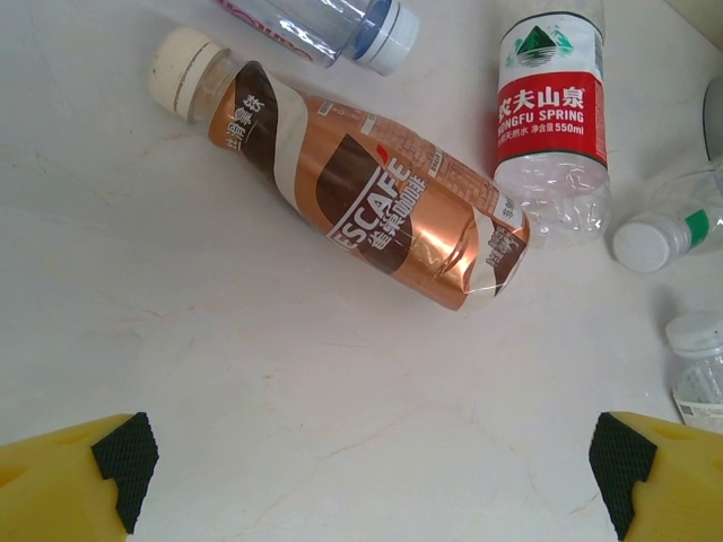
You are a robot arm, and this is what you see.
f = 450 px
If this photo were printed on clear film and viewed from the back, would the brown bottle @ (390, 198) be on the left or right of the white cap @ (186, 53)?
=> Left
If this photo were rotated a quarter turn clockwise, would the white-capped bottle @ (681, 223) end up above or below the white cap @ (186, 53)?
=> Below
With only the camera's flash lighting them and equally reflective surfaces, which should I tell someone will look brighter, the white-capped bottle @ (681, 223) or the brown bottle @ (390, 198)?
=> The brown bottle
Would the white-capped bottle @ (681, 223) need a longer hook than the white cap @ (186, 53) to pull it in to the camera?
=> Yes
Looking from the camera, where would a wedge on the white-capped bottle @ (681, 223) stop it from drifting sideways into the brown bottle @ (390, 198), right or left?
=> Left
